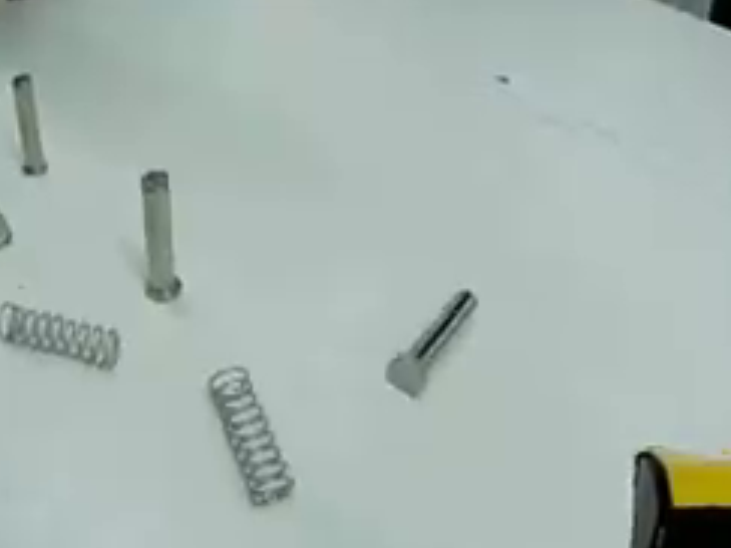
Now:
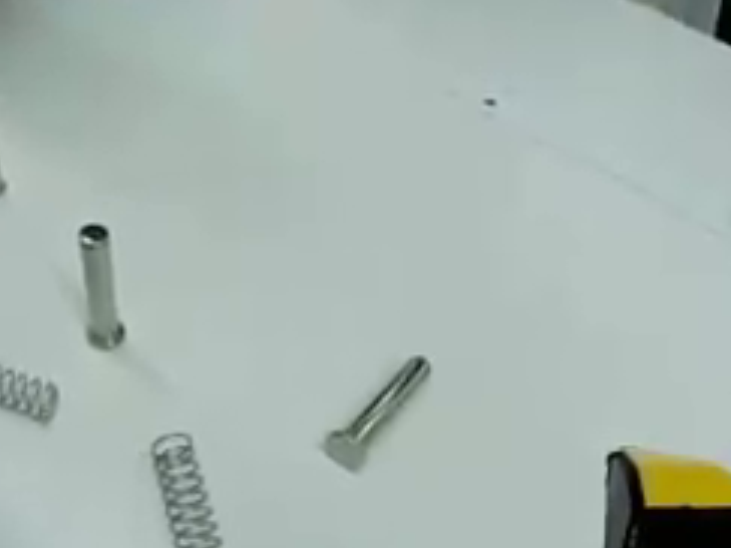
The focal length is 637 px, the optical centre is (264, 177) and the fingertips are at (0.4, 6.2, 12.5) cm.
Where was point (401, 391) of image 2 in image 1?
[454, 319]
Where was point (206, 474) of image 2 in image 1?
[263, 405]
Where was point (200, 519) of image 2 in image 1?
[264, 446]
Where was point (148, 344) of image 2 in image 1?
[204, 298]
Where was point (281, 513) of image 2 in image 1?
[342, 440]
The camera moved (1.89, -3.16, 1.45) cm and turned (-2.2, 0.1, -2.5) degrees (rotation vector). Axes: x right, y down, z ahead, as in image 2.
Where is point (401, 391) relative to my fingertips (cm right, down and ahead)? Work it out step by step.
Match in image 1: (454, 319)
Lens distortion: small
With the camera's turn undone = (454, 319) rotated by (2.2, -0.1, 2.5) degrees = (445, 302)
Disparity in y = 302 - 391 = -89 px
Pixels from centre = 302 - 177 = 125 px
Depth = (focal length × move down - pixels from centre × move ahead) / disparity = (637 × (-3.16) - 125 × 1.45) / (-89) = (-2012.92 - 181.25) / (-89) = -2194.17 / (-89) = 24.7 cm
Right of the camera ≈ 5.6 cm
Down from the camera ≈ 8.7 cm
Offset = (right, down, depth) - fingertips = (5.6, 8.7, 24.7) - (0.4, 6.2, 12.5) = (5.2, 2.5, 12.2) cm
Would closing now pinch that exact spot? no
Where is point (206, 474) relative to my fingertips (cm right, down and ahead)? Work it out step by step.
Match in image 1: (263, 405)
Lens distortion: too large to triangulate
Depth ≈ 21.3 cm
Right of the camera ≈ -2.1 cm
Down from the camera ≈ 10.8 cm
Offset = (right, down, depth) - fingertips = (-2.1, 10.8, 21.3) - (0.4, 6.2, 12.5) = (-2.5, 4.6, 8.8) cm
Would closing now pinch that exact spot? no
